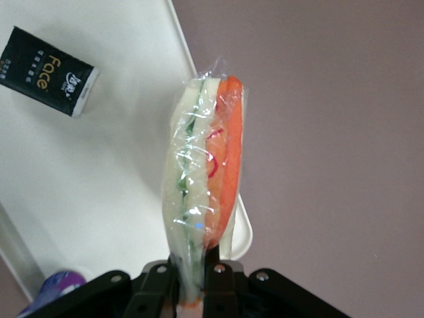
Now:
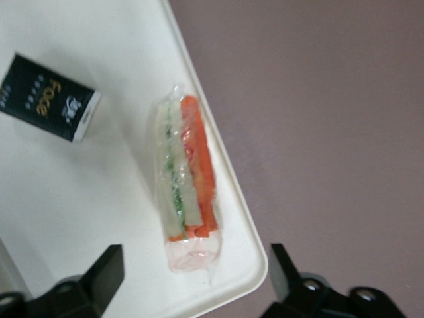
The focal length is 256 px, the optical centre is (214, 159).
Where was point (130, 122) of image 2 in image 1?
[127, 99]
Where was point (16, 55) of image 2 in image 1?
[15, 28]
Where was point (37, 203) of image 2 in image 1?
[37, 174]
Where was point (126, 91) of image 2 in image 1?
[123, 69]
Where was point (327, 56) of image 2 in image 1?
[316, 42]
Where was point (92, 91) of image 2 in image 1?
[90, 67]
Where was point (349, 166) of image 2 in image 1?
[330, 147]
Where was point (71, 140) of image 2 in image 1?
[70, 115]
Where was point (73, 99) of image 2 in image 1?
[73, 75]
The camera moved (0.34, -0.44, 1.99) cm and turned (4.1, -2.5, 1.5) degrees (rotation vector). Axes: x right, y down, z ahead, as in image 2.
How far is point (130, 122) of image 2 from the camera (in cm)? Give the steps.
Same point in image 1: (127, 99)
Lens distortion: small
Corrected for the turn = (127, 99) rotated by (-4.1, 2.5, -1.5) degrees = (139, 121)
Parallax in x = 139 - 130 = 9 px, too small to triangulate
Depth by eye: about 26.6 cm
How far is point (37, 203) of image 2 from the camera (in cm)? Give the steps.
Same point in image 1: (37, 174)
Lens distortion: small
Corrected for the turn = (37, 174) rotated by (-4.1, 2.5, -1.5) degrees = (53, 196)
Parallax in x = 53 - 37 = 16 px
Pixels from centre = 53 - 214 = -161 px
Depth = (focal length * move right - pixels from centre * move ahead) / parallax = (256 * 0.34 - (-161) * 1.99) / 16 = (87.04 - (-320.39)) / 16 = 407.43 / 16 = 25.5 cm
